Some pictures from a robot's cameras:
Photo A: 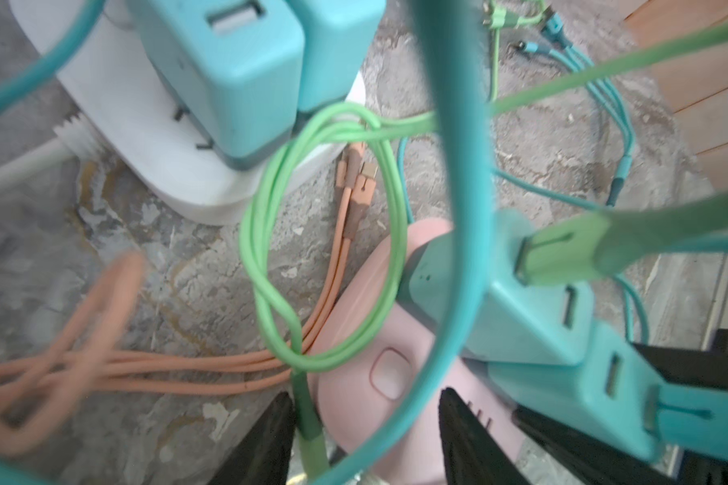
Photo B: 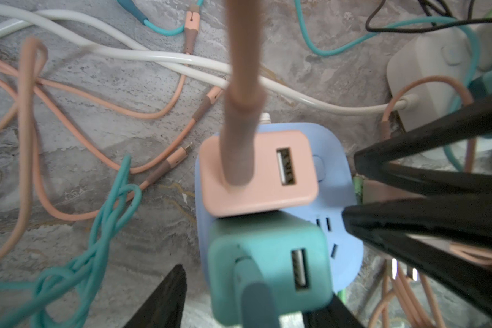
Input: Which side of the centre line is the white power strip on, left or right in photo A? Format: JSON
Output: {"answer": "left"}
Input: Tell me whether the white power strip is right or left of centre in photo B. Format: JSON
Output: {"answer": "right"}
